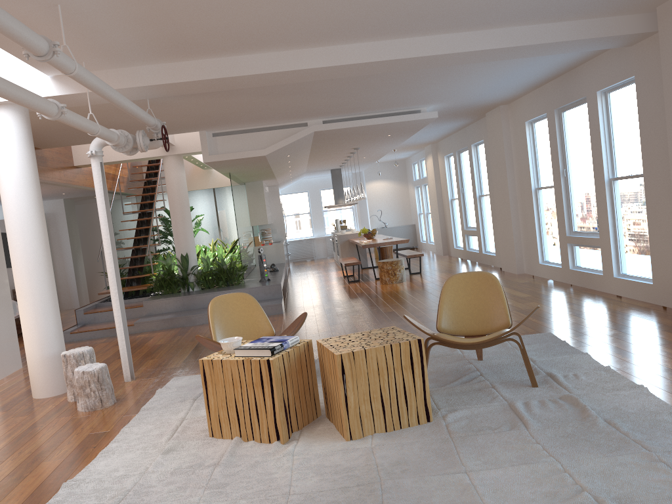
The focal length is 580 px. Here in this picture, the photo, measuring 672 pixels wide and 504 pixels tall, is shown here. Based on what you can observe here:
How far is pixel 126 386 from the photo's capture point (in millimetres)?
5269

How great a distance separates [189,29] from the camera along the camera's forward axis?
14.1 feet

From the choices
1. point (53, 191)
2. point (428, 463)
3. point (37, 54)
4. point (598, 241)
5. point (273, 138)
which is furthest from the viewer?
point (53, 191)

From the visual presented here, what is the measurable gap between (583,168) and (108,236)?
220 inches

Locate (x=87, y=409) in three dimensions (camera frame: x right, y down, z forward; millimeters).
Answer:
(-1976, 1251, 4631)

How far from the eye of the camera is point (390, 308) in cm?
770

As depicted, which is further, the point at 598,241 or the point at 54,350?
the point at 598,241

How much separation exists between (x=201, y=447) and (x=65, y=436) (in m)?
1.20

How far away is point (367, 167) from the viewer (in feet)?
54.5

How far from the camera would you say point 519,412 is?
11.3 feet

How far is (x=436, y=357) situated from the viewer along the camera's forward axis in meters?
4.92

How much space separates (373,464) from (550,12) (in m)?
4.05

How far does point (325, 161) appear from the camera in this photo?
13004mm

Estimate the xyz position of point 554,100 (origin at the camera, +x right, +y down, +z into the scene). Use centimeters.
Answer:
(286, -199, 764)

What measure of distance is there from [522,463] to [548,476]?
151 millimetres

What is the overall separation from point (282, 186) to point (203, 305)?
8.28 metres

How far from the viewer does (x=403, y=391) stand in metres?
3.83

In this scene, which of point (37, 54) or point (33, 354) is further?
point (33, 354)

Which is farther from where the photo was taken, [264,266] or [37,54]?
[264,266]

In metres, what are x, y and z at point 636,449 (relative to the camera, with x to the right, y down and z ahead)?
(1.45, 0.95, 2.81)

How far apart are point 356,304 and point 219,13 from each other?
503 cm

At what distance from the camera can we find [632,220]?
634 cm

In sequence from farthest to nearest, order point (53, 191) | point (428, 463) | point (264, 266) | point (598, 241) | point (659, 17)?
point (53, 191), point (264, 266), point (598, 241), point (659, 17), point (428, 463)
